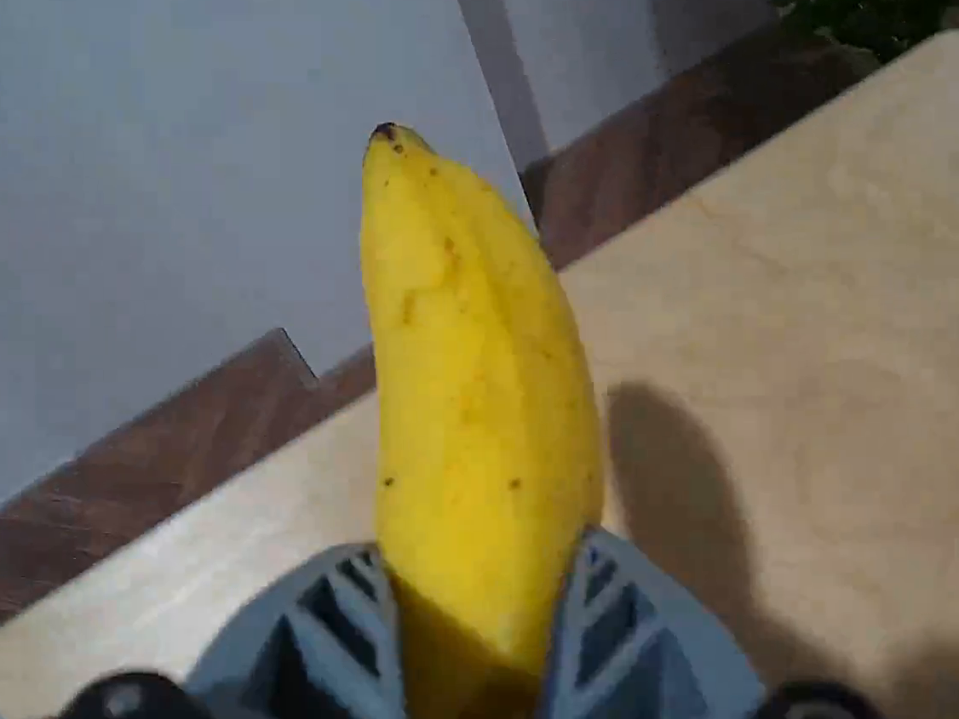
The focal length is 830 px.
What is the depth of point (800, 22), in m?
1.492
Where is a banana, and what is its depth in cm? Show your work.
Location: (488, 410)
Edge pixels: (380, 445), (599, 433)
Apparent span = sqrt((599 - 380)^2 + (445 - 433)^2) = 219 px
Real span: about 3.2 cm
Distance from the camera = focal length * real span / apparent span = 830 * 3.2 / 219 = 12.1 cm
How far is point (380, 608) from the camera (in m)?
0.099
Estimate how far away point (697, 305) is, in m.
0.312
